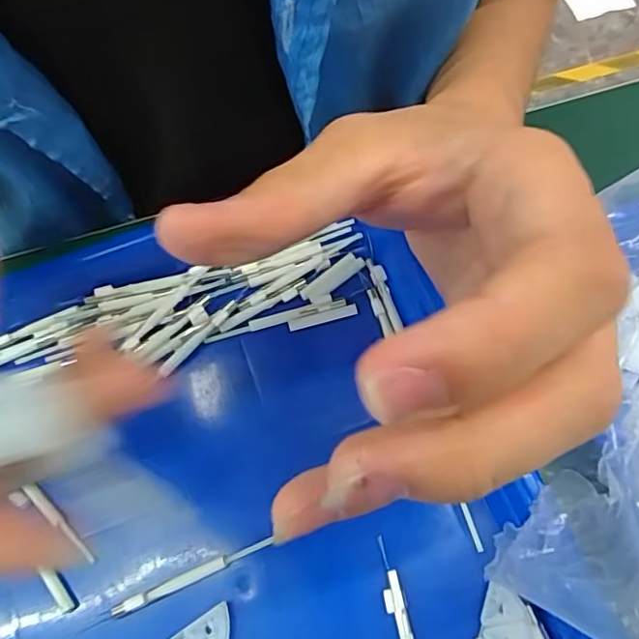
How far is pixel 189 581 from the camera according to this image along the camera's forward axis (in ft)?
0.79

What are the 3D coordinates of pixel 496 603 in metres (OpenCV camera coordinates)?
(0.069, 0.111, 0.223)

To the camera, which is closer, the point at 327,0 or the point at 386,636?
the point at 327,0

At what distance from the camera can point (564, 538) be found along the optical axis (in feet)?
0.53

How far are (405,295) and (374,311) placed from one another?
17mm

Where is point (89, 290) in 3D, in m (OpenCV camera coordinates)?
(-0.109, -0.014, 0.281)

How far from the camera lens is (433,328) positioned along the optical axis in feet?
0.29

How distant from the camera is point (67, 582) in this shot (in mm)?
247

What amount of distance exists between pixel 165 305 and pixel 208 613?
13.5 centimetres

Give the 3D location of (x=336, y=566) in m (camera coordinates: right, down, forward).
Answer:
(0.008, 0.101, 0.239)

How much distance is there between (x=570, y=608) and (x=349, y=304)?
15.9cm

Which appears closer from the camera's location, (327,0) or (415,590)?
(327,0)

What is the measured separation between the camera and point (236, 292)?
281 millimetres

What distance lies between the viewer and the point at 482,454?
3.88 inches

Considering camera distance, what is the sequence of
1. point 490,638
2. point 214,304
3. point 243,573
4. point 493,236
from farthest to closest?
point 214,304, point 243,573, point 490,638, point 493,236

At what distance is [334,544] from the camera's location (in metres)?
0.24

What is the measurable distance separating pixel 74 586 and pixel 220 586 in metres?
0.06

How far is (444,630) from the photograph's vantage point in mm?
224

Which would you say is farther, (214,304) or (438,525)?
(214,304)

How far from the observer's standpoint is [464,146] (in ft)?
0.47

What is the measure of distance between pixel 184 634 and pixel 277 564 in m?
0.04

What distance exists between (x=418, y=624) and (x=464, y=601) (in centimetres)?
2.0

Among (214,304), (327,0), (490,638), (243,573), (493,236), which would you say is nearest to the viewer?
(493,236)
